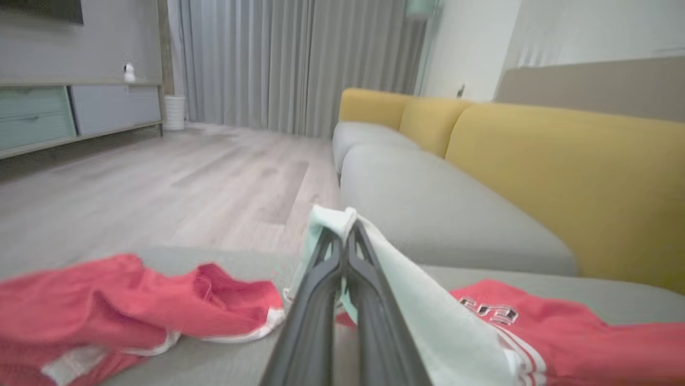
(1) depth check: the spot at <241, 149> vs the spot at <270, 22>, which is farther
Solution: The spot at <270, 22>
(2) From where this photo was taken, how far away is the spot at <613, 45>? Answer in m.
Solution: Roughly 1.16 meters
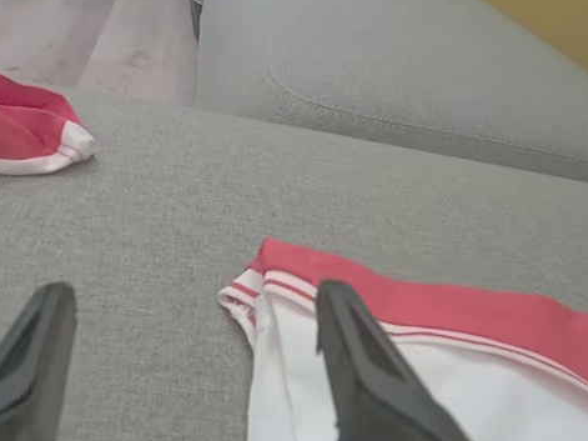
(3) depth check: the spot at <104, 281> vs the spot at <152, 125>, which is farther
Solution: The spot at <152, 125>
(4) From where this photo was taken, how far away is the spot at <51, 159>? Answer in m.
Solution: Roughly 0.29 meters
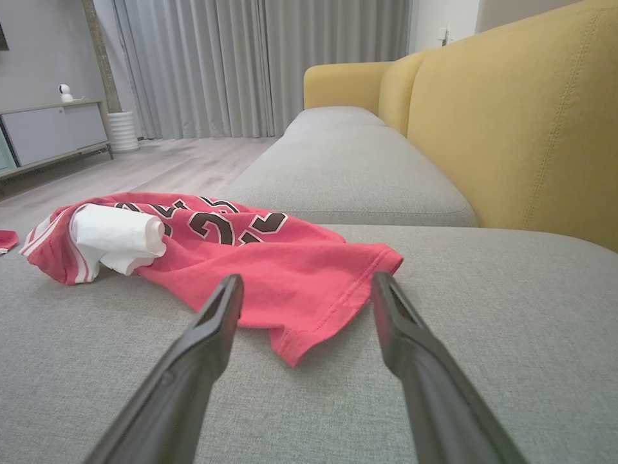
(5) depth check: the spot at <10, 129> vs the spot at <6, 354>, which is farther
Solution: The spot at <10, 129>
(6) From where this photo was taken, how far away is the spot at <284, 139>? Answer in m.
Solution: Roughly 1.29 meters
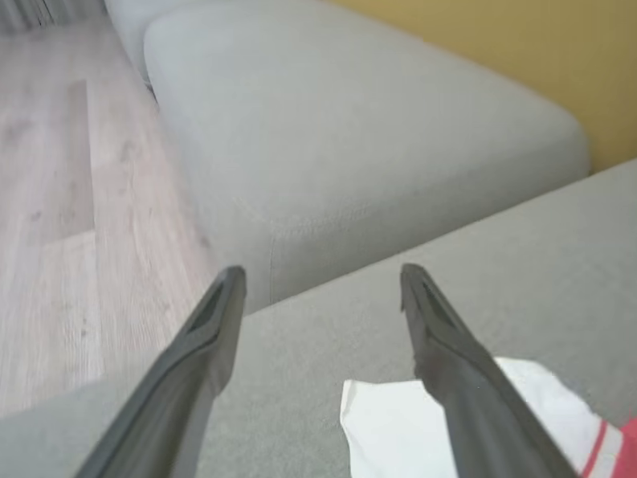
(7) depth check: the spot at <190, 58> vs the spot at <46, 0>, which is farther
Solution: The spot at <46, 0>
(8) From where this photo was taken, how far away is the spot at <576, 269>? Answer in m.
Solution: Roughly 0.31 meters
